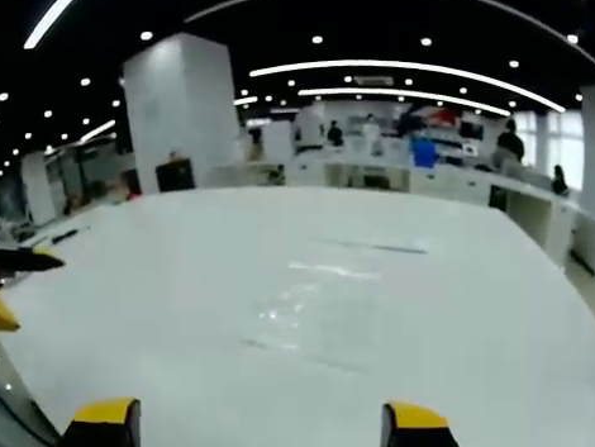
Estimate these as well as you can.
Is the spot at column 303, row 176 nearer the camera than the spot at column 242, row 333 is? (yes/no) No.
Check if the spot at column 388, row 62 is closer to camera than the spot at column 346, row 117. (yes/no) Yes.
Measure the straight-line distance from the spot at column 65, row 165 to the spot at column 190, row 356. 5.96 metres.
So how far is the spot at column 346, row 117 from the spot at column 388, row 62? 1.66 metres.
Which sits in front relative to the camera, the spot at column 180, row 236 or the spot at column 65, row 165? The spot at column 180, row 236.
